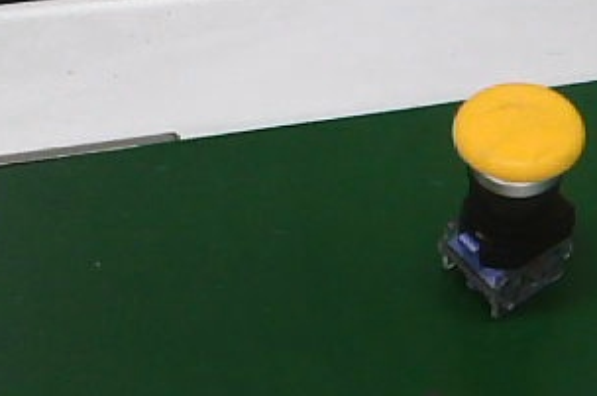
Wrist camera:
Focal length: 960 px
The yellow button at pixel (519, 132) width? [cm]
Maybe 3.7 centimetres.
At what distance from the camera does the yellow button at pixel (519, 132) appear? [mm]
About 270 millimetres from the camera.
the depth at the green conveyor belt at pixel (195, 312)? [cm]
Roughly 32.9 centimetres.
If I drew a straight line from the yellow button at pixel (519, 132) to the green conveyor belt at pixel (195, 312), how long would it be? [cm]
13.2 centimetres or so.
